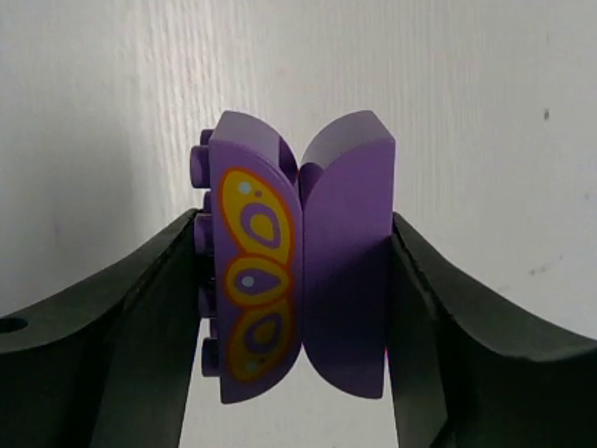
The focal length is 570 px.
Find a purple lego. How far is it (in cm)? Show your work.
Pixel: (345, 270)
Endpoints: (341, 390), (349, 114)
Span in pixels = sqrt((349 - 341)**2 + (390 - 114)**2) = 276 px
Physical span ~ 6.5 cm
Depth = focal length * physical span / span in pixels = 570 * 6.5 / 276 = 13.4 cm
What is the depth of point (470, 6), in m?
0.370
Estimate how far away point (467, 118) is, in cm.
37.2
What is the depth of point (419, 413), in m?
0.089
